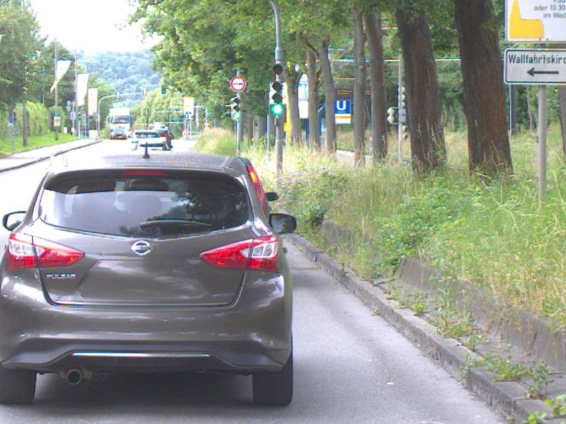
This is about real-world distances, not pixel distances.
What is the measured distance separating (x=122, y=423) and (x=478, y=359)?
3.26 metres

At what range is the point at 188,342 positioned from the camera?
12.5 meters

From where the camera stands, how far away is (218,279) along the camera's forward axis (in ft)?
41.5

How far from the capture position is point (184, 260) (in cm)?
1267

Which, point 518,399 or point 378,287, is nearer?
point 518,399

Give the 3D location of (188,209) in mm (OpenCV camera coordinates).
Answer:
(-528, -13, 12832)

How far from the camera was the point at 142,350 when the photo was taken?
12.5 meters

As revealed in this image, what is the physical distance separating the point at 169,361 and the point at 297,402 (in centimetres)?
86

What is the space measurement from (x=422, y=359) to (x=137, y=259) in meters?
4.88

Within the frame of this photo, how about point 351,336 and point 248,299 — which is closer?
point 248,299

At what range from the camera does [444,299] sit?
1937 cm

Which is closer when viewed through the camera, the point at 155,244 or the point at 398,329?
the point at 155,244

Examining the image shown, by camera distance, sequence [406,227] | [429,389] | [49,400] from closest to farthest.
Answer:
[49,400] < [429,389] < [406,227]

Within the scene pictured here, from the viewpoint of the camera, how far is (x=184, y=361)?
12.6 m

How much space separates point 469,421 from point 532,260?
3815 millimetres

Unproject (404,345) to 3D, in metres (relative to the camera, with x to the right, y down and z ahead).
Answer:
(0.96, 1.05, 18.14)

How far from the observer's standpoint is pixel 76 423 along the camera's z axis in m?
12.9

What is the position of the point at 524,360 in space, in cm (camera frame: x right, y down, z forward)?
(157, 96, 1497)

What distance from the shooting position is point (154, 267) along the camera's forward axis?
12.6 metres

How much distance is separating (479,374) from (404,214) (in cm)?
1371

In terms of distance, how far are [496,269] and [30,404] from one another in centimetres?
628

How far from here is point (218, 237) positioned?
41.9 ft

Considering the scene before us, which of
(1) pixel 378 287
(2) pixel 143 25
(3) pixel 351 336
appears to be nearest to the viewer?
(3) pixel 351 336
